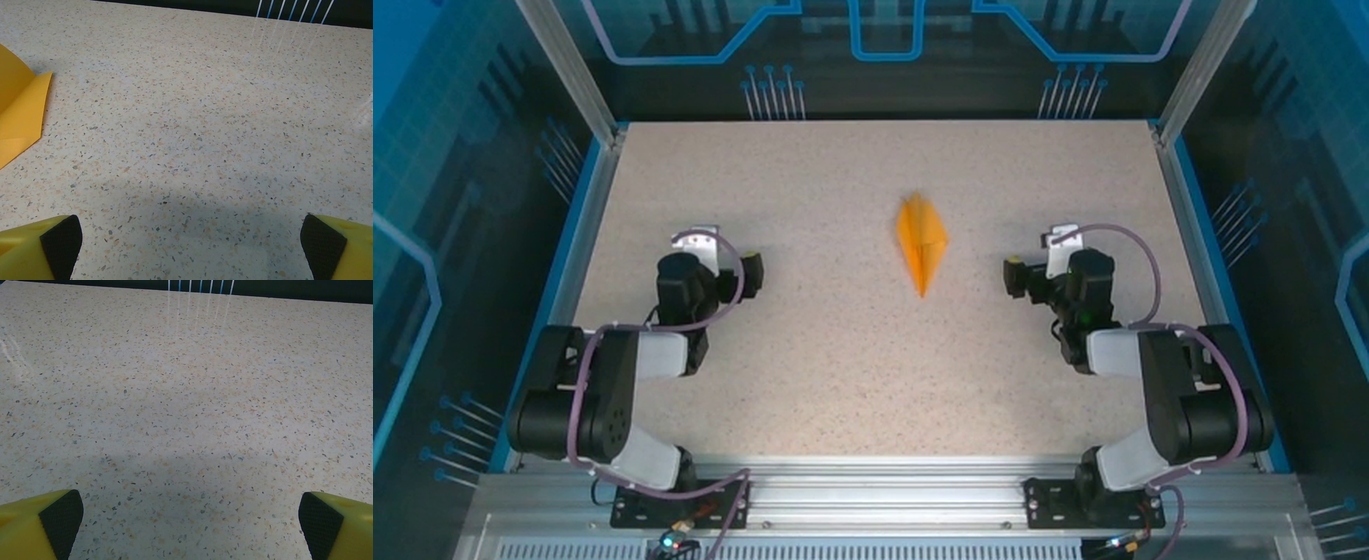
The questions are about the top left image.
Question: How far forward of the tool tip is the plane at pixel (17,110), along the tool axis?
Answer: approx. 14.6 cm

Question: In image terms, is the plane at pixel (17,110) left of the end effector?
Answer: yep

